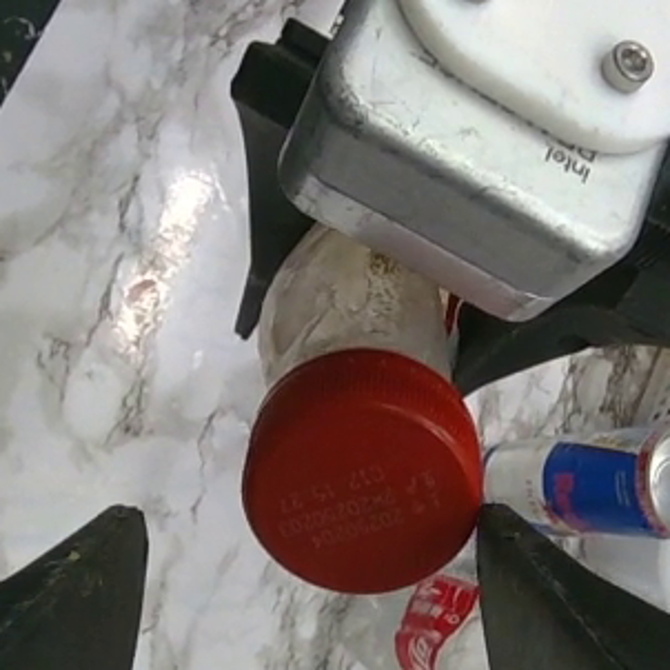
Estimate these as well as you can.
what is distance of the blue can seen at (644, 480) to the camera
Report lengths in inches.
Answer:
14.9 inches
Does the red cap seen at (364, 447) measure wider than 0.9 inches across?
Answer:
Yes
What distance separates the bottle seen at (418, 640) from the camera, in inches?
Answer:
14.7 inches
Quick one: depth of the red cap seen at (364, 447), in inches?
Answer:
5.3 inches
